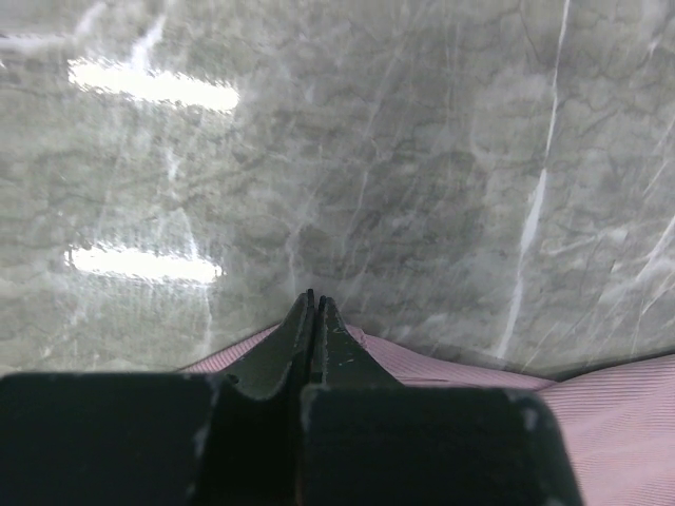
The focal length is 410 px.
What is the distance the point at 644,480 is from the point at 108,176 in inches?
11.04

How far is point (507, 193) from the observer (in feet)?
0.50

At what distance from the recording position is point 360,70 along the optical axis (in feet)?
0.43

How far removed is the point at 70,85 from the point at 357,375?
0.12 m

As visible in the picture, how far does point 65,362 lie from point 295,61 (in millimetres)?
136

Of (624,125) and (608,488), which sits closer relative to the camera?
(624,125)

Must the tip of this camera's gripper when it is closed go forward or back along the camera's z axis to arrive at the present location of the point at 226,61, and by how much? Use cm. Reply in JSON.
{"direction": "back", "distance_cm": 2.4}

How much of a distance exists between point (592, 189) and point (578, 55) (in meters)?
0.05

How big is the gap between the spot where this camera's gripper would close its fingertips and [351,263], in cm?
1.9

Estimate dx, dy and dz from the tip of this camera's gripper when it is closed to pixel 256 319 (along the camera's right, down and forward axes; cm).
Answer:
(-2.4, 0.7, 0.7)

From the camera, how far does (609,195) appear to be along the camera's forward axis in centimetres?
15.7

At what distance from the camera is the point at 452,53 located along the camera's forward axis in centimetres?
13.3

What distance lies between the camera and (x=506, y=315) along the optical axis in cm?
17.0

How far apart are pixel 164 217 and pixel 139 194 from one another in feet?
0.04

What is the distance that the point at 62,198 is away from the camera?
0.436ft

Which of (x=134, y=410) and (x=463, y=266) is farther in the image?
(x=463, y=266)

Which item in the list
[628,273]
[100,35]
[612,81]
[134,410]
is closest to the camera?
[134,410]

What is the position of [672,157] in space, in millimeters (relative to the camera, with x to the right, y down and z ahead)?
(128, -37, 155)

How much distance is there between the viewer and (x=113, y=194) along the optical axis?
5.29 inches

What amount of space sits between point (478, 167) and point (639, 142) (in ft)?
0.21

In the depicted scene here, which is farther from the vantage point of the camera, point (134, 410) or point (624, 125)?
point (624, 125)

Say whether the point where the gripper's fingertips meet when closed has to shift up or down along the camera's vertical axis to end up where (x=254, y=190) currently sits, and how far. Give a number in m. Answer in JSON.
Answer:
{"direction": "up", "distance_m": 0.040}

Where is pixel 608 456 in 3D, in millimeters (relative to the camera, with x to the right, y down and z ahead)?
(131, 97, 196)

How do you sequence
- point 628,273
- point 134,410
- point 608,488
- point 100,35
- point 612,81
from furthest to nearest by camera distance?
point 608,488 → point 628,273 → point 612,81 → point 100,35 → point 134,410

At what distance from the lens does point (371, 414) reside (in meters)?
0.03

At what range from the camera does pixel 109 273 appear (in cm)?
14.3

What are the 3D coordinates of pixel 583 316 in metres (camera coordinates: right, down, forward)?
(0.106, 0.026, 0.176)
